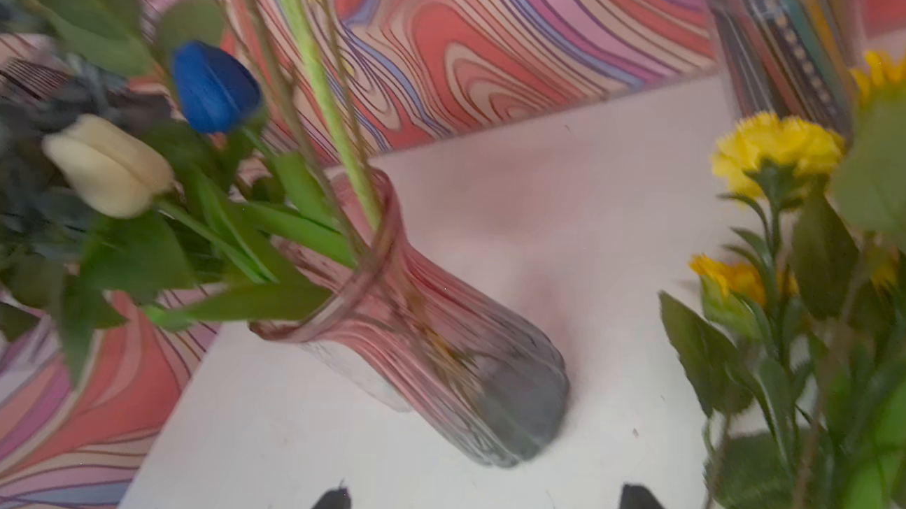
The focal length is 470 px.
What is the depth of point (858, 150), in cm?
24.2
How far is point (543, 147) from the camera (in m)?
0.552
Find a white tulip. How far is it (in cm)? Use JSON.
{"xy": [112, 166], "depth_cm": 21.9}
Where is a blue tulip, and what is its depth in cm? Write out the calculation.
Position in the image: (214, 82)
Edge pixels: (182, 103), (241, 64)
Size in the image = √((241 − 182)² + (103 − 64)²) = 71 px
Real size ≈ 3.6 cm
Distance = focal length × real size / size in the image = 470 × 3.6 / 71 = 23.8 cm
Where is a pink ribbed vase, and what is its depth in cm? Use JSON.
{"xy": [471, 364], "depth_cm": 30.0}
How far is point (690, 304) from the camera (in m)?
0.352
